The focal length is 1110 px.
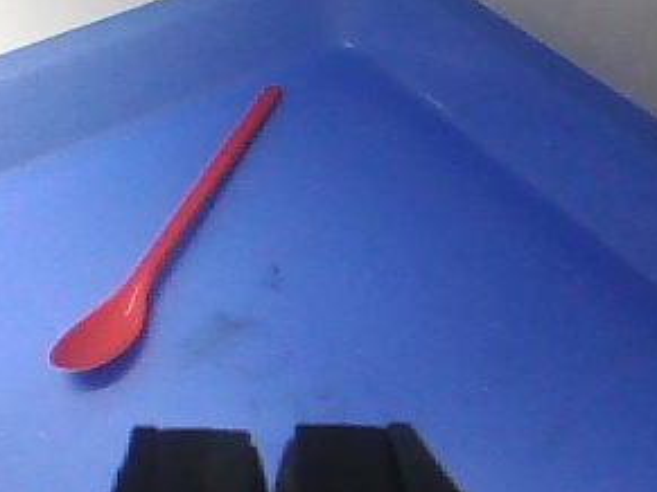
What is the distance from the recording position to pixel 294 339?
0.31 meters

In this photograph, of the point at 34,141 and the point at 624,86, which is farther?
the point at 624,86

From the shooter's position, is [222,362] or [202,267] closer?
[222,362]

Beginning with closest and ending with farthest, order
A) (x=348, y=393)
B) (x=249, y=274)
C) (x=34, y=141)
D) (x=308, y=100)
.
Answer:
(x=348, y=393)
(x=249, y=274)
(x=34, y=141)
(x=308, y=100)

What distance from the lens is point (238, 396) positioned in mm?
292

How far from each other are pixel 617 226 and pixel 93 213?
0.515 ft

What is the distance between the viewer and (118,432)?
28.3cm

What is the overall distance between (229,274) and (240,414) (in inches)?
2.03

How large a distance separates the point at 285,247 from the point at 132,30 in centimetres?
9.2

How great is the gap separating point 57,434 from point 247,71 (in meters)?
0.15

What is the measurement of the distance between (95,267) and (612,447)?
151 mm

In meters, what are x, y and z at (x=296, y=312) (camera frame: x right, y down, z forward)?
(-0.009, 0.019, 0.315)

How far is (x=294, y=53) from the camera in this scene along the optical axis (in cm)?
39.1

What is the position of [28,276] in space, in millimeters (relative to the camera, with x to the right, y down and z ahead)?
(-88, 9, 322)

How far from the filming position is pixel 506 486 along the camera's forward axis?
0.900 feet

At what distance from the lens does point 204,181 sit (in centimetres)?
34.9

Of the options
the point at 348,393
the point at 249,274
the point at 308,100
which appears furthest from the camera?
the point at 308,100

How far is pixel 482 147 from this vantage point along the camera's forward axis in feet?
1.21

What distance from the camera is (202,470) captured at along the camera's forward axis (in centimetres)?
10.6

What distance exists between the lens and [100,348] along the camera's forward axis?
11.80 inches

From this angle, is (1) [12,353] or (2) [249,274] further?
(2) [249,274]

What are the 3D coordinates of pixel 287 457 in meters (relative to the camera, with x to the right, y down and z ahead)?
(-0.004, 0.021, 0.113)
